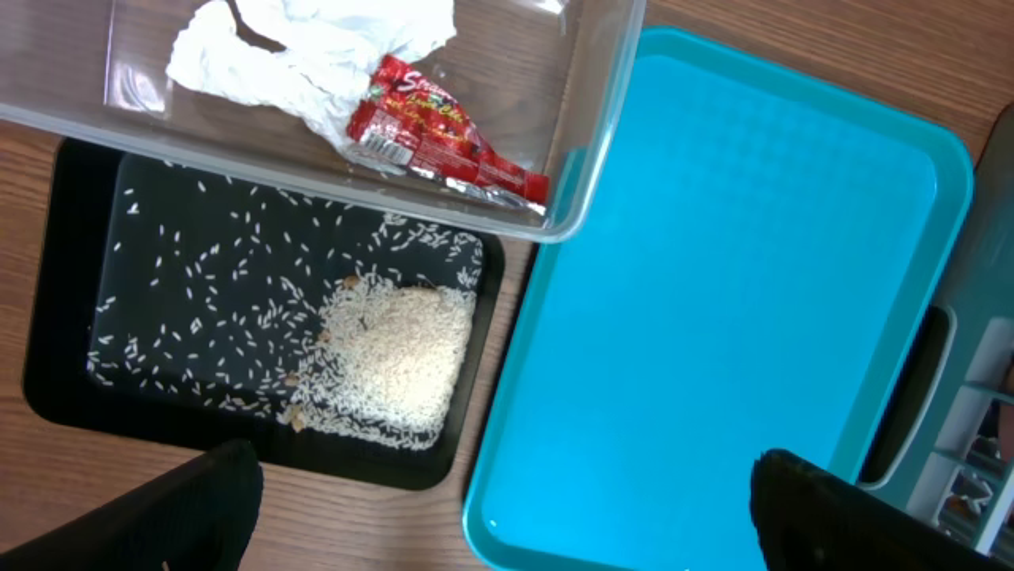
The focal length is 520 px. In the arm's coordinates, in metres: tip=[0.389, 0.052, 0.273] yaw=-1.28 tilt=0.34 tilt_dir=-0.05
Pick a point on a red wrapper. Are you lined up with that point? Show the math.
Red wrapper: pixel (414, 127)
Spot straight below the gripper: (461, 281)
Error right in the image: about -0.031 m
Error up in the image: about 0.100 m
Image right, in the arm's axes = (cos(yaw), sin(yaw)) = (cos(-1.28), sin(-1.28)) = (0.287, -0.958)
Image up, in the arm's axes = (-sin(yaw), cos(yaw)) = (0.958, 0.287)
Move = error right * image right + error up * image up = -0.031 * (0.287, -0.958) + 0.100 * (0.958, 0.287) = (0.087, 0.058) m
New position = tip + move = (0.389, 0.052) + (0.087, 0.058) = (0.476, 0.110) m
Length of the move = sqrt(0.087^2 + 0.058^2) = 0.105 m
Lined up (within 0.02 m)? 0.105 >= 0.02, so no
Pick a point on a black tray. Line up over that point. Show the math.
Black tray: pixel (118, 410)
Spot straight below the gripper: (461, 281)
Error right in the image: about -0.236 m
Error up in the image: about -0.090 m
Image right, in the arm's axes = (cos(yaw), sin(yaw)) = (cos(-1.28), sin(-1.28)) = (0.287, -0.958)
Image up, in the arm's axes = (-sin(yaw), cos(yaw)) = (0.958, 0.287)
Move = error right * image right + error up * image up = -0.236 * (0.287, -0.958) + (-0.090) * (0.958, 0.287) = (-0.154, 0.200) m
New position = tip + move = (0.389, 0.052) + (-0.154, 0.200) = (0.235, 0.252) m
Length of the move = sqrt((-0.154)^2 + 0.200^2) = 0.252 m
Lined up already (within 0.02 m)? 0.252 >= 0.02, so no
